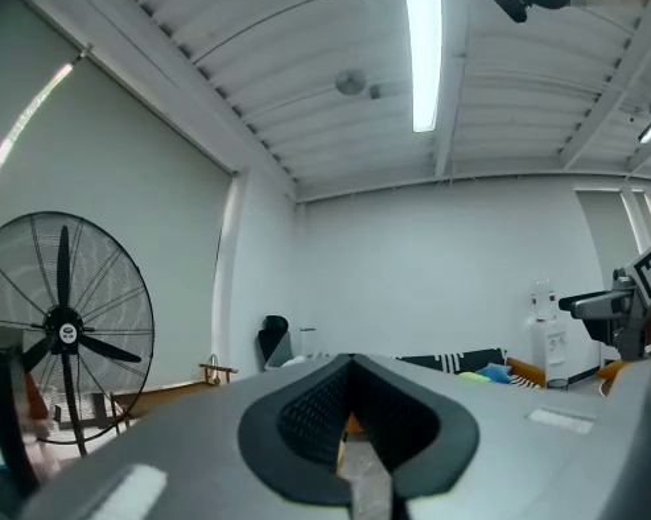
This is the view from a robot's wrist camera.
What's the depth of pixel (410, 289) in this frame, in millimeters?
From where the picture was taken, pixel (410, 289) is about 2088 mm away.
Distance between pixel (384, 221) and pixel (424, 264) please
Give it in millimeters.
The vector from pixel (384, 221) to pixel (424, 264) has a length of 729 mm.
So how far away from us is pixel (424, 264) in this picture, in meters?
Pixel (424, 264) lies at roughly 2.094 m from the camera.
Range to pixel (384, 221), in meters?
From where the picture was taken, pixel (384, 221) is about 2.384 m away.
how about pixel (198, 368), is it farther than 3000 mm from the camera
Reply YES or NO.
NO
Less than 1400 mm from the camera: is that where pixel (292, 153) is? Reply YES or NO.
NO
